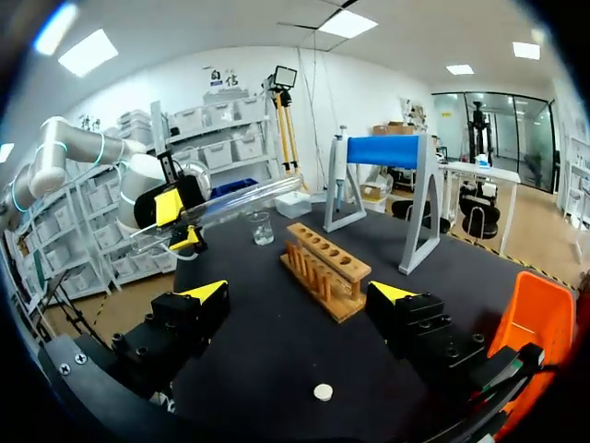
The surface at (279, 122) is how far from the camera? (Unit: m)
1.77
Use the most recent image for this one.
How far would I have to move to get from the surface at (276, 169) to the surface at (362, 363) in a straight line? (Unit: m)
2.42
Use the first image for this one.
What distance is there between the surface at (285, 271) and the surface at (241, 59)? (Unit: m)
2.78
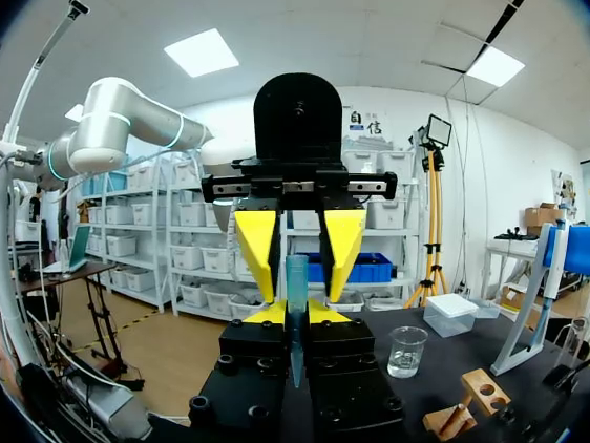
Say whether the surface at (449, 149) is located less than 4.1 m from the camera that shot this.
yes
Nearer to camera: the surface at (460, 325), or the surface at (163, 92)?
surface at (460, 325)
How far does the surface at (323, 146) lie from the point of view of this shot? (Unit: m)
0.16
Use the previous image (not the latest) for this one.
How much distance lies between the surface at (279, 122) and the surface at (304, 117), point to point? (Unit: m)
0.98
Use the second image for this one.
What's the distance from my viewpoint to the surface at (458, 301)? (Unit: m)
0.44
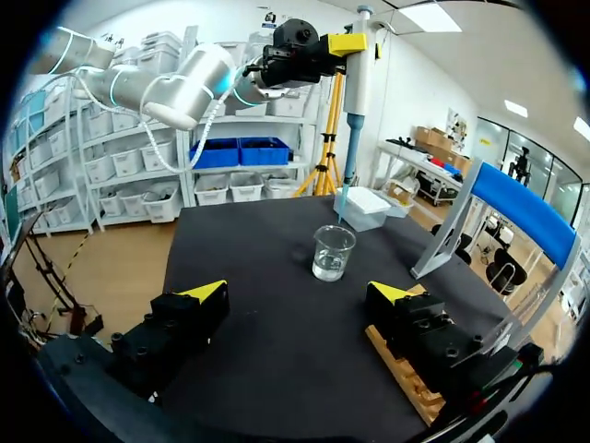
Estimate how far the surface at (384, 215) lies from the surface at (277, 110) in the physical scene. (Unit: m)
1.32
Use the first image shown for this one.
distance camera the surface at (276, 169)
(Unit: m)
2.46
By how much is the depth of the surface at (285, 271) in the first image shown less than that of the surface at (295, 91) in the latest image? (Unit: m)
0.88
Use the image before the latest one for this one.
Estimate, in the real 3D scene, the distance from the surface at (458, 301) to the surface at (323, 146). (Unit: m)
0.56
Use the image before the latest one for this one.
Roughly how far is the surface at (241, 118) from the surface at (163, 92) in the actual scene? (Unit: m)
1.14
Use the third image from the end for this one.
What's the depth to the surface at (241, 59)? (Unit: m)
1.92
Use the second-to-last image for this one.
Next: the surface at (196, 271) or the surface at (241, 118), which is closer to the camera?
surface at (196, 271)
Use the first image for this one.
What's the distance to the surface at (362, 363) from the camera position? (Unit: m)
0.20
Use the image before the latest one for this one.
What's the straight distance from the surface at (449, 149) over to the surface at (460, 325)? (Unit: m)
2.46
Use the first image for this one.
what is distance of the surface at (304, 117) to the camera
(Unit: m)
2.57
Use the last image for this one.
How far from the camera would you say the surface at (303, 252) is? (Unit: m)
0.40
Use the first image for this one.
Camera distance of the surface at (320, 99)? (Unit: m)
2.60
